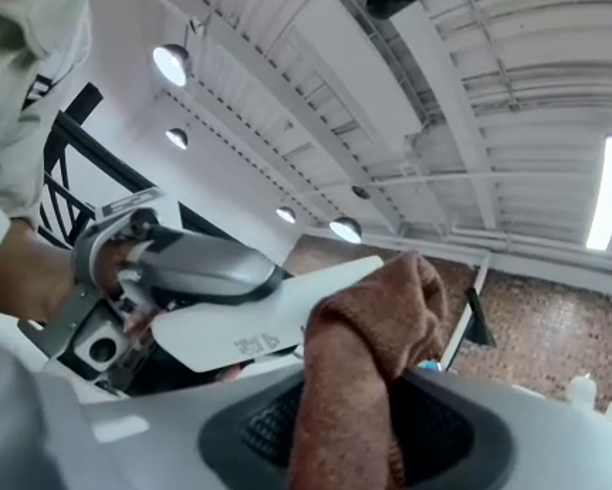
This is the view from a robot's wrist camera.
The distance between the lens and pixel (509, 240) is 186 centimeters.
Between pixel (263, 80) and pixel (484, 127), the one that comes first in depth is pixel (484, 127).
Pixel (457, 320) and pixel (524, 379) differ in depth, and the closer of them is pixel (524, 379).
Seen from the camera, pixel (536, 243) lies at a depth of 160 centimeters.
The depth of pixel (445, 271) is 284 centimeters.
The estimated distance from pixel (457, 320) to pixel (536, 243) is 143 centimeters.
